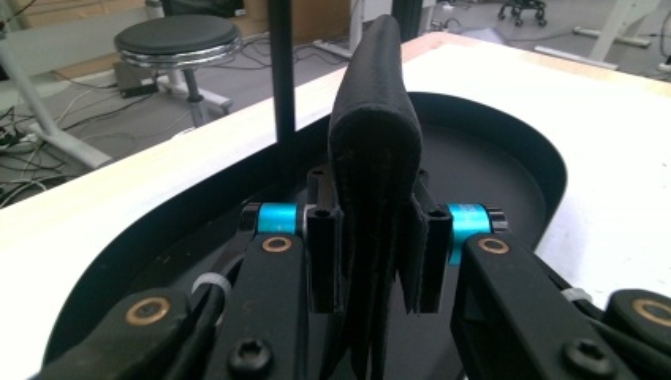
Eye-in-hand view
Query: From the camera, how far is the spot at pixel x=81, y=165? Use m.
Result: ~1.272 m.
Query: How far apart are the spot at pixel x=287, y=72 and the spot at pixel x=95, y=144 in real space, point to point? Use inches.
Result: ~61.3 in.
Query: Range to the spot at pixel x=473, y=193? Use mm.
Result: ~230 mm.
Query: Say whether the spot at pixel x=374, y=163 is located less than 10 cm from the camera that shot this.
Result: Yes.
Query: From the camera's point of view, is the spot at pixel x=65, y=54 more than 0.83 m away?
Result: Yes.
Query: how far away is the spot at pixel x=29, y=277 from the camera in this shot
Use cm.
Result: ~17.8 cm.
